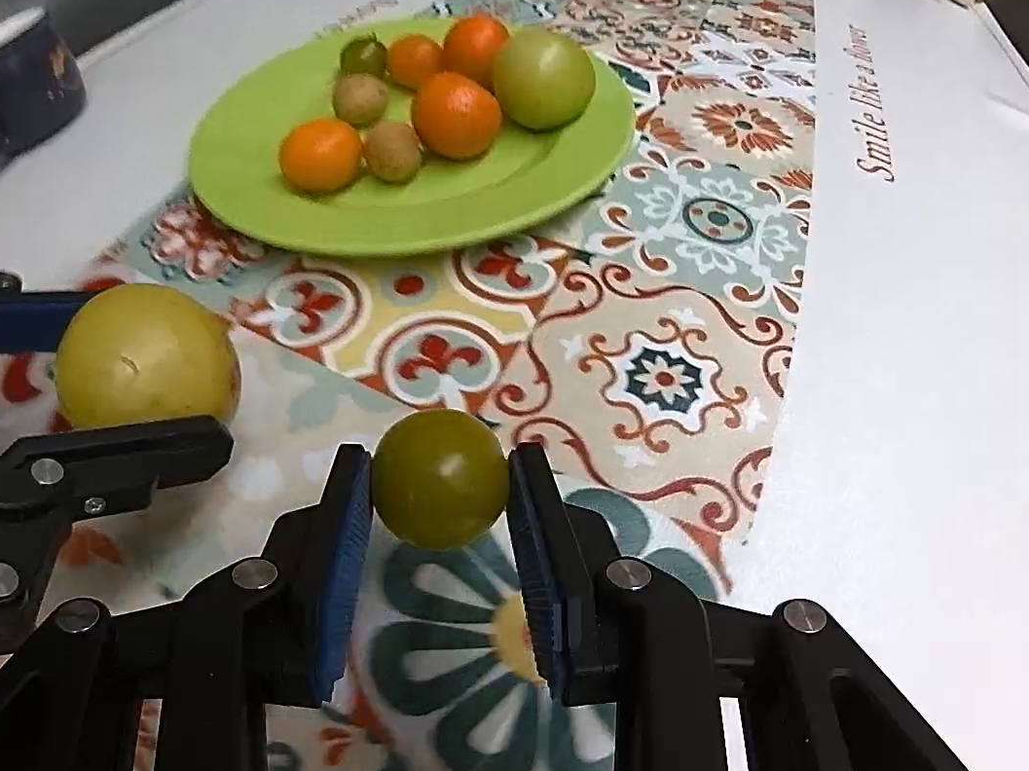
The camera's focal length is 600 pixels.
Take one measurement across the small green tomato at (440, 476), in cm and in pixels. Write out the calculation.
Actual size: about 2.9 cm
Edge pixels: (440, 408), (440, 550)
Size in the image = 550 - 408 = 142 px
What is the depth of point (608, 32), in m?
0.377
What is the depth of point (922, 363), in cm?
17.8
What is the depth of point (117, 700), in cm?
5.8
